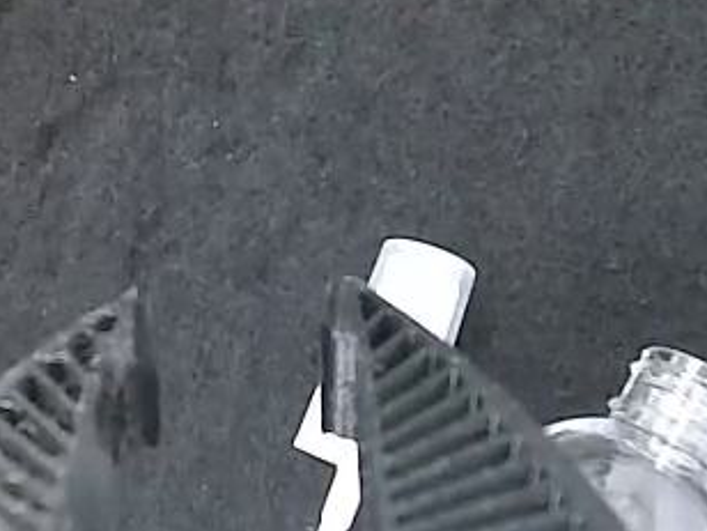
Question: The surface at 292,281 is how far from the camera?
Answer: 20.5 cm

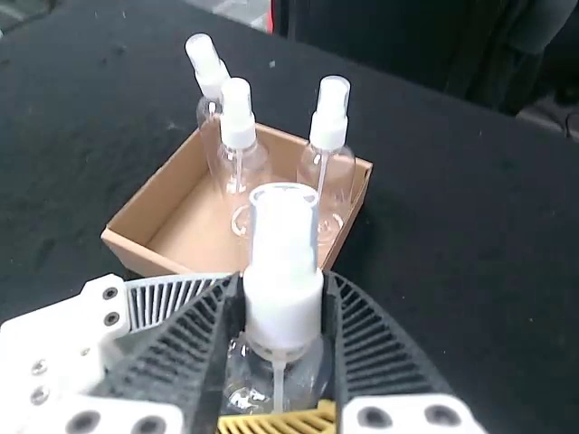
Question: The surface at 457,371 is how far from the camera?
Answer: 28.1 cm

